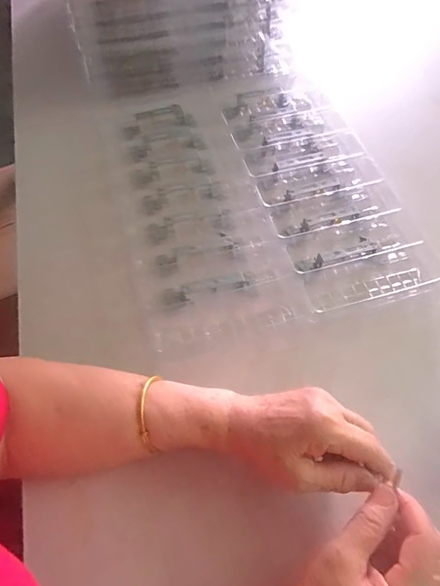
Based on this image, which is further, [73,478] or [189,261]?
[189,261]

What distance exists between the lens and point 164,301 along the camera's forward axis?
0.483 metres

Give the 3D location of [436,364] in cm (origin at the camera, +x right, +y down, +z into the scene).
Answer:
(23.5, 7.8, 45.8)

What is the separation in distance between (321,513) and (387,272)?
288 mm

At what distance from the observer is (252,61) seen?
0.718 metres

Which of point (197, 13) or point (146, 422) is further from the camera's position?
point (197, 13)

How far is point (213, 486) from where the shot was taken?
1.206ft

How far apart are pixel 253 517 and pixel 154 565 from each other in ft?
0.298

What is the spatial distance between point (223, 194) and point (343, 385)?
0.291m

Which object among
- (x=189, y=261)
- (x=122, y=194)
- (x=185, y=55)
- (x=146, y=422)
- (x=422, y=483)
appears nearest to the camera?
(x=146, y=422)

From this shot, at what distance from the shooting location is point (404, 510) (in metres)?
0.306

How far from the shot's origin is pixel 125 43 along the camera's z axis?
24.41 inches

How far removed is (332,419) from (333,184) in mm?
337

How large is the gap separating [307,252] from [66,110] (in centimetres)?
45.3

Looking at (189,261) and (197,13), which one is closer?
(189,261)

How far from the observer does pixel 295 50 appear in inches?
27.70

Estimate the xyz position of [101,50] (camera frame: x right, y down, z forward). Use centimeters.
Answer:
(-16.9, -34.6, 61.9)

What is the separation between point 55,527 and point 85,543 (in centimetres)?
2.9

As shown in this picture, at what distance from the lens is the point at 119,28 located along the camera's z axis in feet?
1.966

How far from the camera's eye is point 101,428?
0.353m

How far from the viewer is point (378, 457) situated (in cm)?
32.9

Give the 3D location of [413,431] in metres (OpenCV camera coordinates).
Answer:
(0.197, 0.142, 0.427)

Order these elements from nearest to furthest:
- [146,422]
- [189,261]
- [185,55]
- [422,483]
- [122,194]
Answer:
[146,422] → [422,483] → [189,261] → [122,194] → [185,55]
